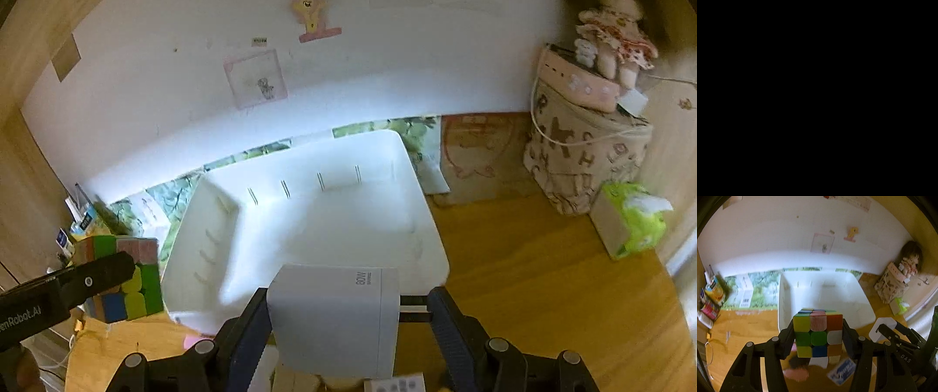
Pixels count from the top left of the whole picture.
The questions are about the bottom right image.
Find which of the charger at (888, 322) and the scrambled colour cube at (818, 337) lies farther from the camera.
charger
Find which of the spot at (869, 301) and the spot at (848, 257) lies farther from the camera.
spot at (869, 301)
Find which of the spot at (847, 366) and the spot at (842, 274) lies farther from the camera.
spot at (842, 274)
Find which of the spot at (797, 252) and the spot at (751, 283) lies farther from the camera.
spot at (751, 283)
